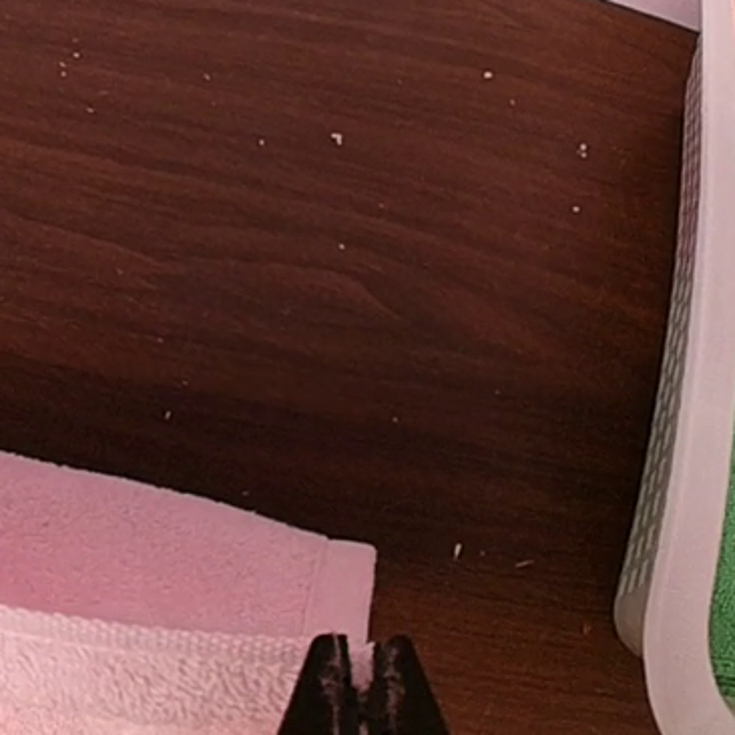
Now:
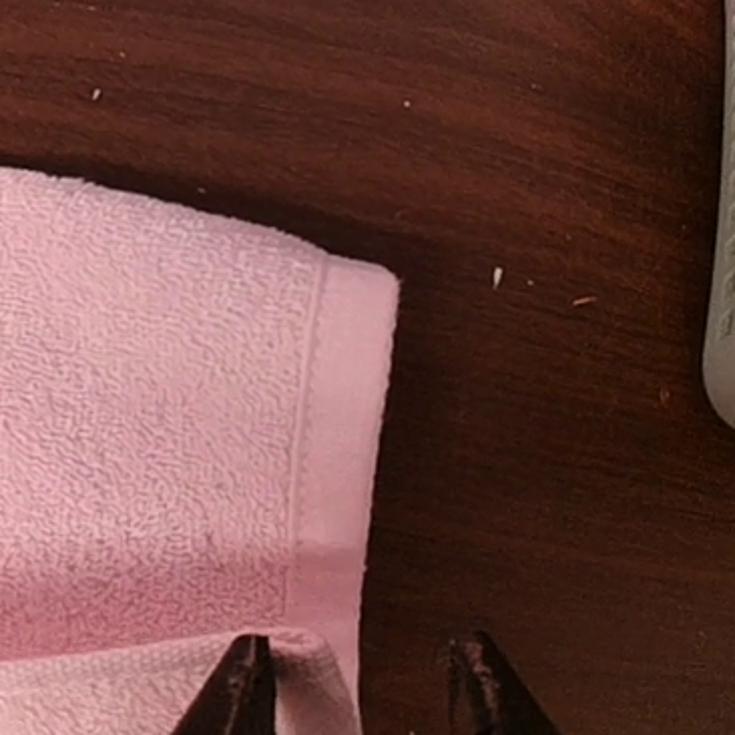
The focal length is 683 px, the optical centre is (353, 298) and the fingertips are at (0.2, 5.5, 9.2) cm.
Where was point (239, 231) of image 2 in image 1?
[269, 523]
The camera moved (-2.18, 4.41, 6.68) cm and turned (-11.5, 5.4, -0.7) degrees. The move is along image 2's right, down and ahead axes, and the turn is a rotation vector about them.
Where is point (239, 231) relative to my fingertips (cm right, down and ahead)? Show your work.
In image 1: (269, 523)
Lens distortion: too large to triangulate
Depth by eye ≈ 13.2 cm
Right of the camera = (x − centre x) × depth ÷ focal length = (239 − 353) × 13.2 ÷ 683 = -2.2 cm
Down from the camera = (y − centre y) × depth ÷ focal length = (231 − 298) × 13.2 ÷ 683 = -1.3 cm
From the fingertips = (right, down, depth) − fingertips = (-2.2, -1.3, 13.2) − (0.2, 5.5, 9.2) = (-2.4, -6.8, 4.0) cm
Between the fingers? no
